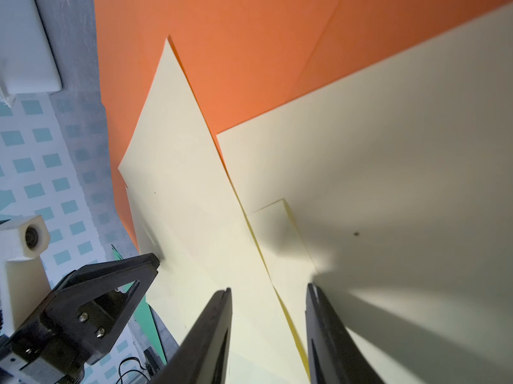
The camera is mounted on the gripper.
Operator: Would the gripper still be short of the top orange sheet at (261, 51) after advancing 13 millimetres in the direction it points? Return JSON.
Robot: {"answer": true}
Operator: Give the two-axis move, ignoring depth, that centers the gripper on the top orange sheet. [millimeters] Return JSON. Positive means right and up.
Robot: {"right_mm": -3, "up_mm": 94}
